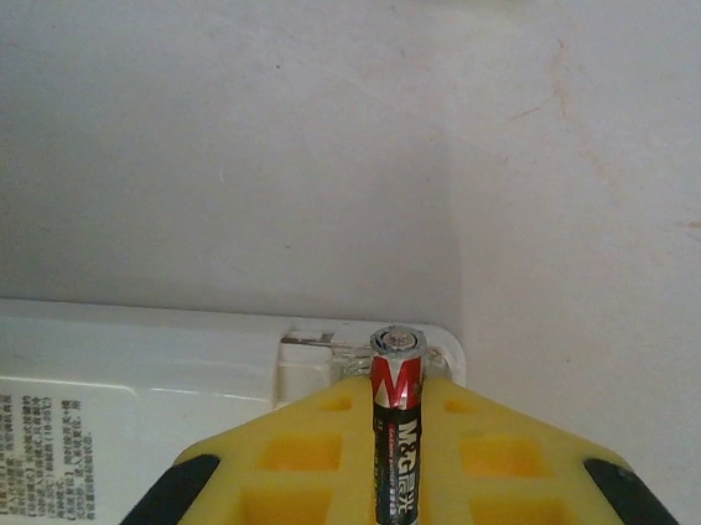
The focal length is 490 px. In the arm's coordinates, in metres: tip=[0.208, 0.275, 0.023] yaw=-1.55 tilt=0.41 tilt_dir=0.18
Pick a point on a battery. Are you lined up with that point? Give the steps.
Battery: pixel (400, 346)
Going straight down, the gripper lands at: (400, 405)
Gap right in the image ≈ 0.000 m
Gap up in the image ≈ 0.014 m
Image right, in the arm's axes = (cos(yaw), sin(yaw)) = (cos(-1.55), sin(-1.55)) = (0.021, -1.000)
Image up, in the arm's axes = (-sin(yaw), cos(yaw)) = (1.000, 0.021)
Move = gap right × image right + gap up × image up = 0.000 × (0.021, -1.000) + 0.014 × (1.000, 0.021) = (0.014, 0.000) m
New position = tip + move = (0.208, 0.275) + (0.014, 0.000) = (0.222, 0.275) m
Distance to move = √(0.014² + 0.000²) = 0.014 m
Lined up (within 0.02 m)? 0.014 < 0.02, so yes
